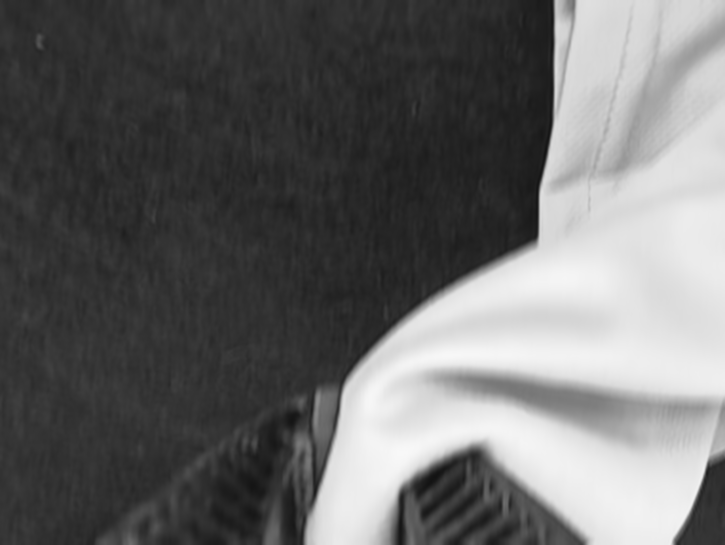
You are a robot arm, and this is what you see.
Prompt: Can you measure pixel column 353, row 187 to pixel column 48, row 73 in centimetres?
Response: ~6.8 cm

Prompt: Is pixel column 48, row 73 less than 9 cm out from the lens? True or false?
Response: false

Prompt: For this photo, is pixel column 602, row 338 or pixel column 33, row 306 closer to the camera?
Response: pixel column 602, row 338

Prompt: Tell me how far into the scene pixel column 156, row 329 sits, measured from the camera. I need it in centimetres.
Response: 20.3 cm from the camera.

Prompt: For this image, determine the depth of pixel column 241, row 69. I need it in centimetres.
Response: Its depth is about 18.5 cm.

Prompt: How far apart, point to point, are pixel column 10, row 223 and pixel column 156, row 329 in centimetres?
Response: ~3.9 cm

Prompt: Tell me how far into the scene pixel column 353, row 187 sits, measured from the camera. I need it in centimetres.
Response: About 19.0 cm.

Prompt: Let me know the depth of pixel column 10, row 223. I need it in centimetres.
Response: Roughly 19.8 cm.

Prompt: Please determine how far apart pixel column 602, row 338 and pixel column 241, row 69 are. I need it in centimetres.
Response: 10.0 cm or so.

